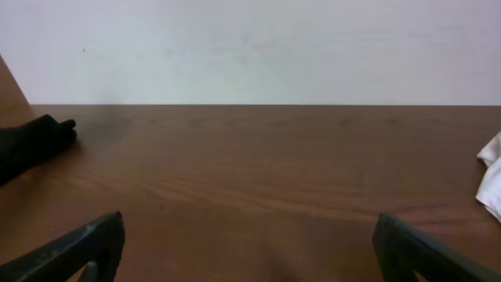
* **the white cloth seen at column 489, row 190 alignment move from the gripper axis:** Right: 0.275 m and down: 0.101 m.
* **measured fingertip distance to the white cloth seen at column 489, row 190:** 0.338 m.
